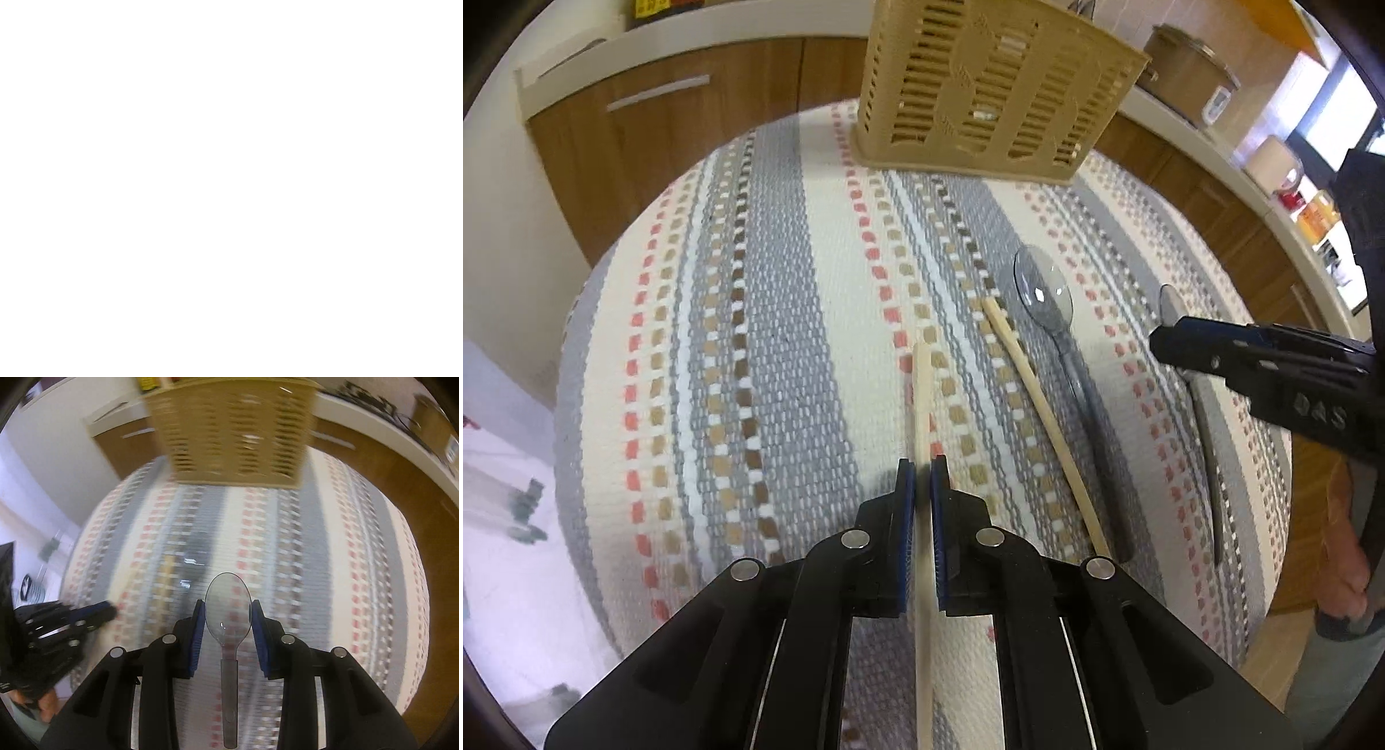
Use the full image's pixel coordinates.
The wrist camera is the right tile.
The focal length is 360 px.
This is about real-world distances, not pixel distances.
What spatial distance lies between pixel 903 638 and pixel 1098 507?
0.10 metres

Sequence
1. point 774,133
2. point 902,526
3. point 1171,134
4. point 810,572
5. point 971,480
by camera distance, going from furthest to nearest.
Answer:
point 1171,134, point 774,133, point 971,480, point 902,526, point 810,572

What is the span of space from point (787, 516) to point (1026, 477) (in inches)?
3.75

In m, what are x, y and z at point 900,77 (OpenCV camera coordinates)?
(-0.012, -0.172, 0.145)

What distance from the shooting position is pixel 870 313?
0.508ft

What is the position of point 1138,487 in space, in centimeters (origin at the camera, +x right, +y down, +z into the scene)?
(10.9, 5.3, 14.9)

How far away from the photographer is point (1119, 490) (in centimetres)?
14.7

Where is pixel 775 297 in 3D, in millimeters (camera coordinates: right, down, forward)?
(-67, -39, 148)

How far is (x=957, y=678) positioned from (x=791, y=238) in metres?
0.21

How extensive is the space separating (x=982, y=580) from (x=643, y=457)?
131mm

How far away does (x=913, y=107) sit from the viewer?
0.17 meters

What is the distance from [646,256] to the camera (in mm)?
140

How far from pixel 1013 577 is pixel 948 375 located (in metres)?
0.10

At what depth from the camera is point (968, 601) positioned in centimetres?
6.5

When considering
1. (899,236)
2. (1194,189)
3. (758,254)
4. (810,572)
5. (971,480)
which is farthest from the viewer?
(1194,189)

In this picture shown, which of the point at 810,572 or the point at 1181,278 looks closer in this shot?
the point at 810,572

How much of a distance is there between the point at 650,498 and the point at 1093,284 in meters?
0.26

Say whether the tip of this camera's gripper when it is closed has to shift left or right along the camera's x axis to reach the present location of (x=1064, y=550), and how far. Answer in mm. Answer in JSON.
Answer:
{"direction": "right", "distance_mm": 60}

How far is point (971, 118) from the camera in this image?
17.8 centimetres

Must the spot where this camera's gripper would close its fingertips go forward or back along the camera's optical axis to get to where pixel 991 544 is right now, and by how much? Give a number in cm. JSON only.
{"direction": "back", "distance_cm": 5.6}

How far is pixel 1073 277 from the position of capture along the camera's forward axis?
199 millimetres

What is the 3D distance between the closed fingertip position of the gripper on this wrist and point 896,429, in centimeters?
2.0

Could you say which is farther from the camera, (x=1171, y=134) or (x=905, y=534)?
(x=1171, y=134)

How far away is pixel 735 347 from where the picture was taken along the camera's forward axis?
13.4 centimetres

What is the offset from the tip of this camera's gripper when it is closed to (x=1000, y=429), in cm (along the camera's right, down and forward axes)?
(3.3, -1.5, 1.5)

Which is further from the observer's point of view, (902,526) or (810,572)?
(902,526)

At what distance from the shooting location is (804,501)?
117 millimetres
